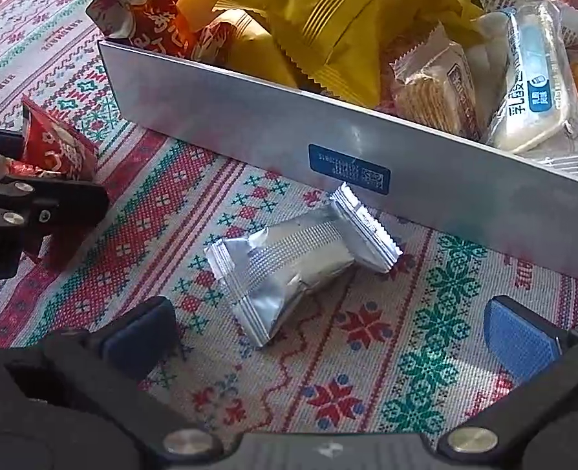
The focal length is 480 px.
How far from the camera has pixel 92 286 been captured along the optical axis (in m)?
0.17

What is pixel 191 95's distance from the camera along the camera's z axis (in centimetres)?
18.4

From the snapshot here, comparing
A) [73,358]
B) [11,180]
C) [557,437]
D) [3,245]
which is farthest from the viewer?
[11,180]

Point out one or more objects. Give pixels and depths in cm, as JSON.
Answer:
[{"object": "silver foil snack packet", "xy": [297, 260], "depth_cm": 14.7}]

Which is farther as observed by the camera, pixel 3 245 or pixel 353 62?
pixel 353 62

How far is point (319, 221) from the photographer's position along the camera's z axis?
0.516ft

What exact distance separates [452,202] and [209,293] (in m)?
0.09

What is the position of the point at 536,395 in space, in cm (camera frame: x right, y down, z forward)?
(3.8, 2.6, 6.5)

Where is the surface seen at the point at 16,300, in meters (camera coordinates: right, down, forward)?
(-0.109, 0.028, 0.170)

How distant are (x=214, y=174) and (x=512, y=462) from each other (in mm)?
170

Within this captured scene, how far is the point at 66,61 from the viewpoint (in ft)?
0.89

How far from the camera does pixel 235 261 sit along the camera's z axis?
6.16 inches

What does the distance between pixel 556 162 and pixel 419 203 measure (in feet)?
0.17

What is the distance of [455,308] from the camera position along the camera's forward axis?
15.5cm

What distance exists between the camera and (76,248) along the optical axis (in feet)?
0.61

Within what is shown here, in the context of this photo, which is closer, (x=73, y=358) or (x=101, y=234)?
(x=73, y=358)

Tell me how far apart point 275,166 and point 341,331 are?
0.07 metres

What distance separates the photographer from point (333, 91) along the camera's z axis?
165 millimetres
